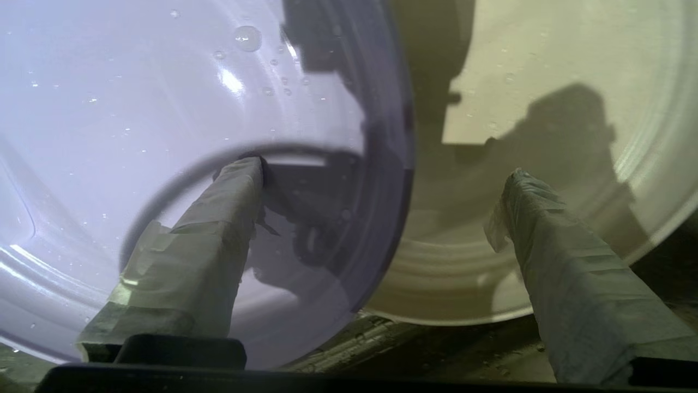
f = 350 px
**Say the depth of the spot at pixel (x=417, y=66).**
Approximately 15.3 centimeters.

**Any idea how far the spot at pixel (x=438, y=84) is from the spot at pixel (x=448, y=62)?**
The distance is about 1.0 centimeters.

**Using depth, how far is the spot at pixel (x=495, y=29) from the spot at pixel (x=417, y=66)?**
Somewhere around 3.5 centimeters.

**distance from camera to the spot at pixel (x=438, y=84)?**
15.5 centimeters from the camera.

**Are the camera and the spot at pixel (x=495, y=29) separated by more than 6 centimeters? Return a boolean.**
true

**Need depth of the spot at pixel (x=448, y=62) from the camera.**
That's 15.2 centimeters.

